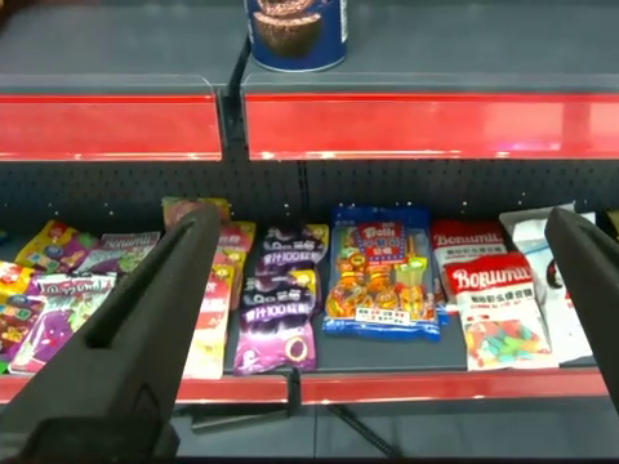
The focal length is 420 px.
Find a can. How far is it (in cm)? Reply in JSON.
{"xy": [295, 26], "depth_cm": 24.8}
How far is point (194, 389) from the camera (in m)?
0.567
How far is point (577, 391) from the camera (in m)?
0.587
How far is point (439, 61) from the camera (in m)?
0.276
